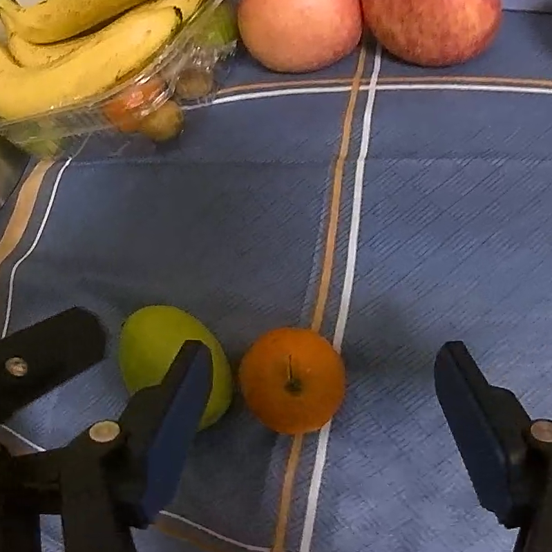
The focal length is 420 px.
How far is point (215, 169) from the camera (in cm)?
21.6
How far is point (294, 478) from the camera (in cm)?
13.6
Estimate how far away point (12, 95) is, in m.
0.206
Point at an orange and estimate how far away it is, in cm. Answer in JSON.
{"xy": [293, 374], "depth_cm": 13.1}
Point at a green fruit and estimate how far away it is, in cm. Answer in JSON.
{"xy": [150, 339], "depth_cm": 14.0}
